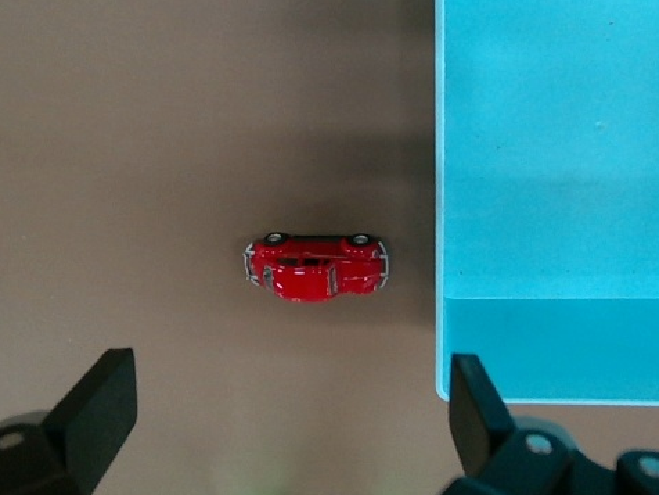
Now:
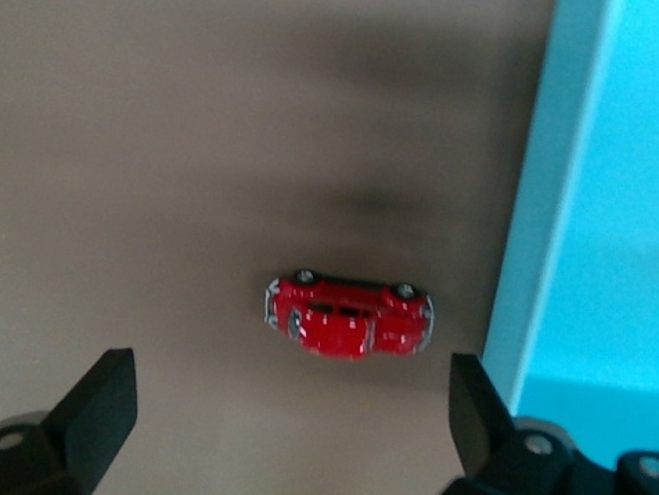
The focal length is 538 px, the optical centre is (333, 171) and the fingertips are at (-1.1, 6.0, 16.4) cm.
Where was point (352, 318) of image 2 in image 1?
[315, 266]
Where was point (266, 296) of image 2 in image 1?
[245, 258]
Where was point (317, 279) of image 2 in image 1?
[285, 238]
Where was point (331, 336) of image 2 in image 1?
[302, 284]
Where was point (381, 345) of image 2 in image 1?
[345, 287]
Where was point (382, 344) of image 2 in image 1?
[346, 285]
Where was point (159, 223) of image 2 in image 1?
[148, 207]
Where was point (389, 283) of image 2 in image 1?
[346, 235]
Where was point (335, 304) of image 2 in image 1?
[300, 257]
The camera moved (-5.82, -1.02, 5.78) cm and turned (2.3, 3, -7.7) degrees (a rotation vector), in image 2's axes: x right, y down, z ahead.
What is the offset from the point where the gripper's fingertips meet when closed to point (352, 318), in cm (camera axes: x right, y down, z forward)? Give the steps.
Same point in image 1: (315, 266)
Lens distortion: small
With the camera's turn undone = (315, 266) rotated by (-2.3, -3, 7.7) degrees = (272, 284)
Disparity in x = 272 - 352 = -80 px
Pixels from centre = 272 - 333 = -61 px
Depth = (focal length * move right - pixels from centre * move ahead) / disparity = (538 * (-5.82) - (-61) * 5.78) / (-80) = (-3131.16 - (-352.58)) / (-80) = -2778.58 / (-80) = 34.7 cm
Right of the camera = (x - centre x) * depth / focal length = (352 - 333) * 34.7 / 538 = 1.2 cm
Down from the camera = (y - centre y) * depth / focal length = (318 - 171) * 34.7 / 538 = 9.5 cm
Offset = (right, down, depth) - fingertips = (1.2, 9.5, 34.7) - (-1.1, 6.0, 16.4) = (2.3, 3.5, 18.3) cm
Between the fingers? no
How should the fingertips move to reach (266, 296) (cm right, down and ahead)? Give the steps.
Same point in image 1: (245, 258)
Lens distortion: small
With the camera's turn undone = (245, 258) rotated by (-2.3, -3, 7.7) degrees = (203, 267)
Disparity in x = 203 - 266 = -63 px
Pixels from centre = 203 - 333 = -130 px
Depth = (focal length * move right - pixels from centre * move ahead) / disparity = (538 * (-5.82) - (-130) * 5.78) / (-63) = (-3131.16 - (-751.4)) / (-63) = -2379.76 / (-63) = 37.8 cm
Right of the camera = (x - centre x) * depth / focal length = (266 - 333) * 37.8 / 538 = -4.7 cm
Down from the camera = (y - centre y) * depth / focal length = (296 - 171) * 37.8 / 538 = 8.8 cm
Offset = (right, down, depth) - fingertips = (-4.7, 8.8, 37.8) - (-1.1, 6.0, 16.4) = (-3.6, 2.8, 21.4) cm
Between the fingers? no
